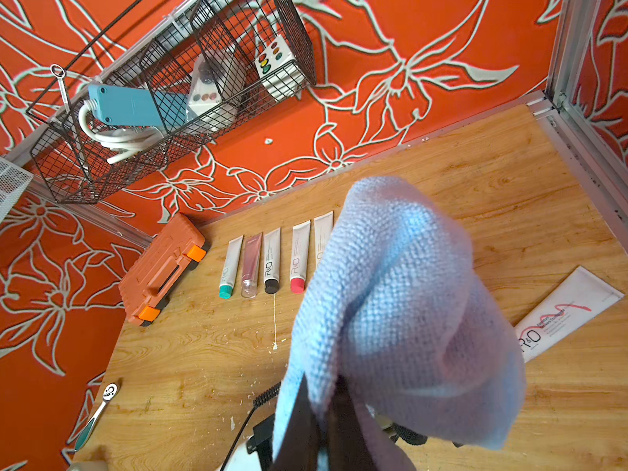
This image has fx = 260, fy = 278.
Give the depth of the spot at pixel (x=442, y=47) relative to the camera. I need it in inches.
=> Around 17.8 in
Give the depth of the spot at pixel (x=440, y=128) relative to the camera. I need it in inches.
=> Around 22.4 in
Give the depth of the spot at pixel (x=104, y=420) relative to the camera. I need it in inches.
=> Around 25.9 in
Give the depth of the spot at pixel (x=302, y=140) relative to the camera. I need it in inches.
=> Around 24.5 in
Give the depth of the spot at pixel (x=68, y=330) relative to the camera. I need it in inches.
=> Around 28.8 in
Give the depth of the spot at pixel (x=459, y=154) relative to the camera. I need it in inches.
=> Around 20.1 in
